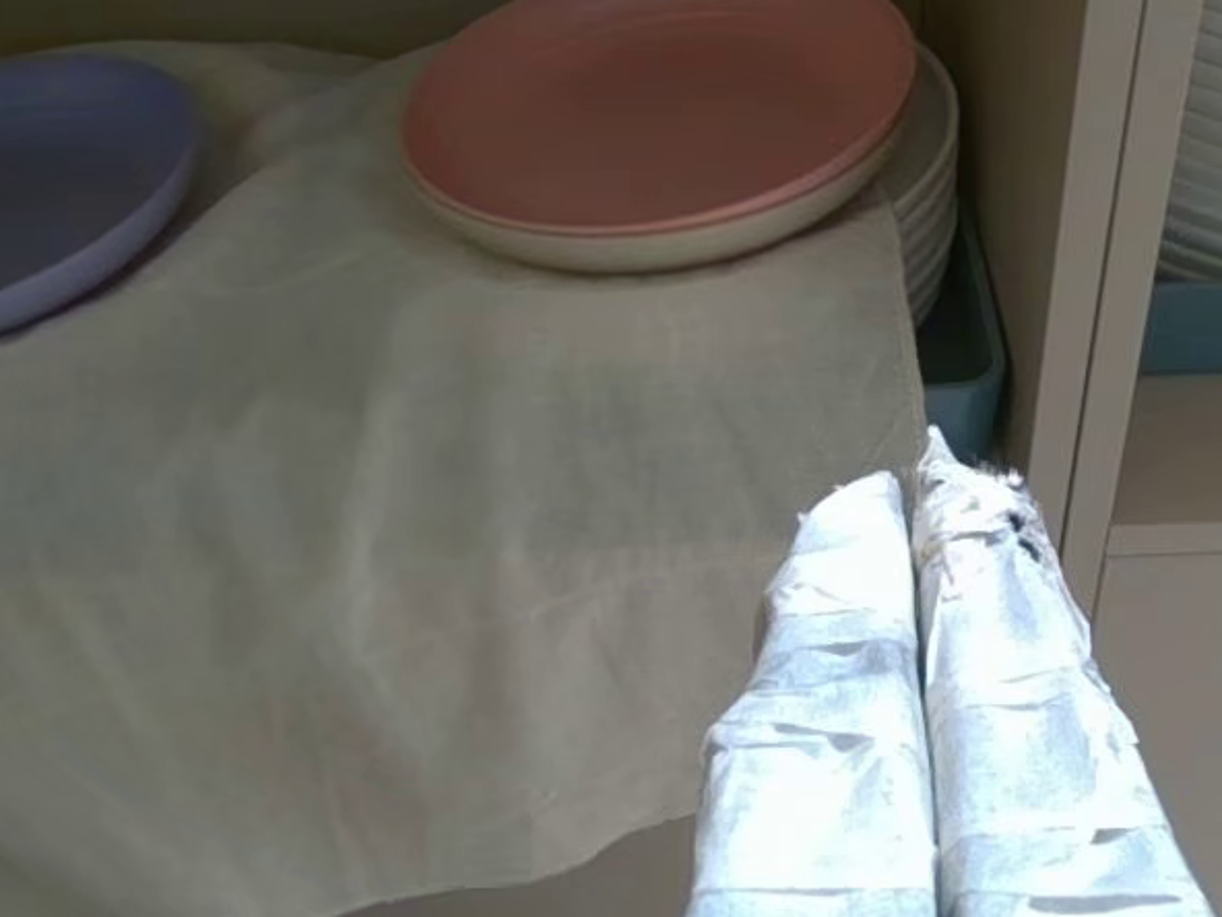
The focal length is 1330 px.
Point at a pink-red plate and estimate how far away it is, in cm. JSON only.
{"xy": [680, 91], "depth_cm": 52.5}
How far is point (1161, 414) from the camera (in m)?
0.497
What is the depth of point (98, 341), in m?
0.448
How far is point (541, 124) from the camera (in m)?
0.515
